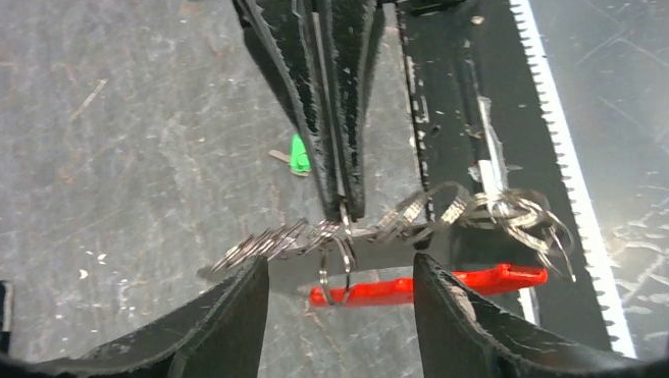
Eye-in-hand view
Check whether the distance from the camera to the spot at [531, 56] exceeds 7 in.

Yes

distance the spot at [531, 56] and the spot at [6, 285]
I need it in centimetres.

Roughly 58.0 cm

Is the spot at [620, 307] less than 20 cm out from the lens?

No

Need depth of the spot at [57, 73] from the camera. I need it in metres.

Roughly 0.597 m

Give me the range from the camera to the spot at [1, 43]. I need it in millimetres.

Roughly 659 mm

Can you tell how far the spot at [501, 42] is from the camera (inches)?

Roughly 17.1 in

